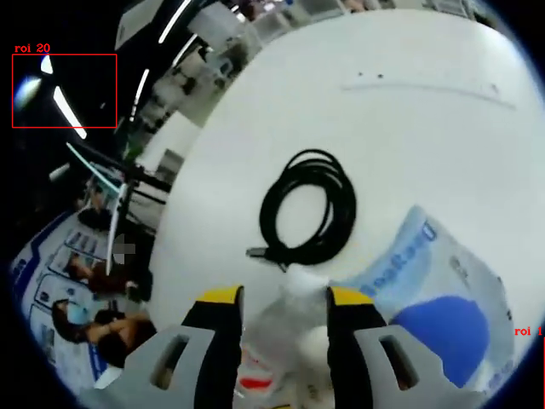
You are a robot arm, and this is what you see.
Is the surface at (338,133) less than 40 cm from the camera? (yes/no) yes
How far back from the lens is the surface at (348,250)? The camera is 14.3 cm from the surface at (348,250).
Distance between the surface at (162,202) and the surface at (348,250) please Around 160.5 cm.
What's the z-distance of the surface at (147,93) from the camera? Its depth is about 304.7 cm.
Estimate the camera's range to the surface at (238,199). The depth is 25.2 cm.
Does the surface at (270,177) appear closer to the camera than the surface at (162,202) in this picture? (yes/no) yes
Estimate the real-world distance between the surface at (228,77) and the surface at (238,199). Around 363.2 cm, point to point.
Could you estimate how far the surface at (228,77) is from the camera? It's about 269.4 cm away.
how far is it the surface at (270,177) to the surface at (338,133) 10.2 cm
